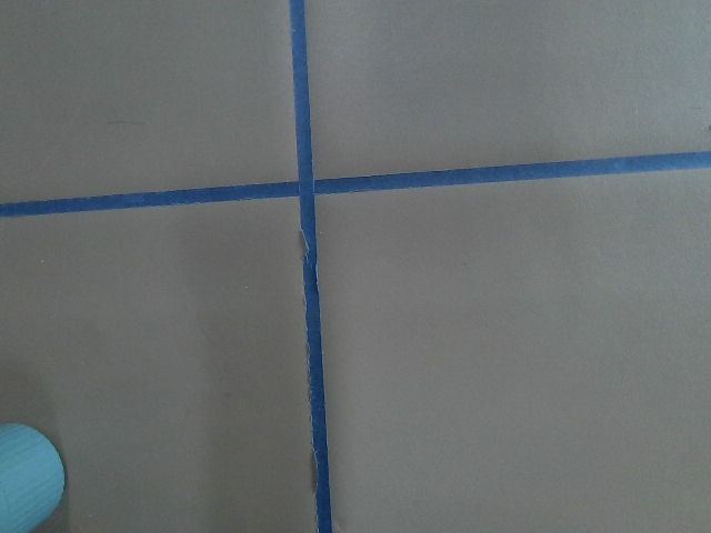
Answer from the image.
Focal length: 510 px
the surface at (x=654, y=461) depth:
33 centimetres.
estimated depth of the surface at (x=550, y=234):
33 centimetres.
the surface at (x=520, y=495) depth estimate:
34 centimetres.
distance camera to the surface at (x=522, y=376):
34 centimetres.
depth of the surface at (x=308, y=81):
35 centimetres.
